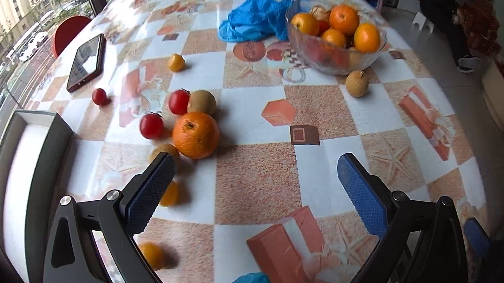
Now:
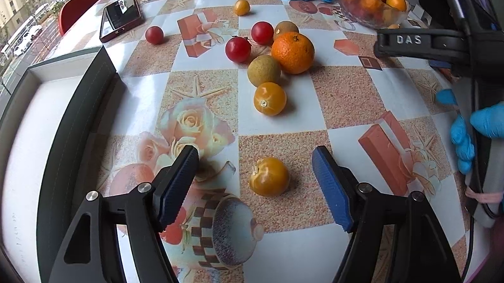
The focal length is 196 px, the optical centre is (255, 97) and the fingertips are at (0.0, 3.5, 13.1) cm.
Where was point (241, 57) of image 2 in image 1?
[152, 135]
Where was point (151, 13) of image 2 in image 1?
[108, 62]
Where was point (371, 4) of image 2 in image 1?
[325, 47]
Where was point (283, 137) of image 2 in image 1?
[172, 224]
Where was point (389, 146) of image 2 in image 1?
[288, 250]
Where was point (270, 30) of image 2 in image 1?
[185, 101]
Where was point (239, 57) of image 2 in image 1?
[150, 135]
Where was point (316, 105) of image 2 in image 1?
[211, 196]
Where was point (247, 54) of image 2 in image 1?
[159, 130]
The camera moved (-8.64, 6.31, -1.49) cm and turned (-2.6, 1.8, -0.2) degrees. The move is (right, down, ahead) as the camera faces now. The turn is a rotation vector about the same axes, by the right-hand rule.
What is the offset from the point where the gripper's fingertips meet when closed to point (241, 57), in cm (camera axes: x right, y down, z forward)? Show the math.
In image 1: (152, 135)
Lens distortion: too large to triangulate
Depth by eye ≈ 17.0 cm
Right of the camera = (x - centre x) · depth / focal length = (241 - 255) · 17.0 / 196 = -1.2 cm
Down from the camera = (y - centre y) · depth / focal length = (57 - 97) · 17.0 / 196 = -3.5 cm
Offset = (right, down, depth) - fingertips = (-1.2, -3.5, 17.0) - (0.0, 3.5, 13.1) = (-1.2, -7.0, 3.9) cm
Would closing now pinch that exact spot? no
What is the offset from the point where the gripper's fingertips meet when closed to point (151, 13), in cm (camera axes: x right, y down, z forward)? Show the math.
In image 1: (108, 62)
Lens distortion: too large to triangulate
Depth by eye ≈ 25.9 cm
Right of the camera ≈ -16.5 cm
Down from the camera ≈ -13.4 cm
Offset = (right, down, depth) - fingertips = (-16.5, -13.4, 25.9) - (0.0, 3.5, 13.1) = (-16.5, -16.9, 12.8) cm
Would closing now pinch that exact spot? no
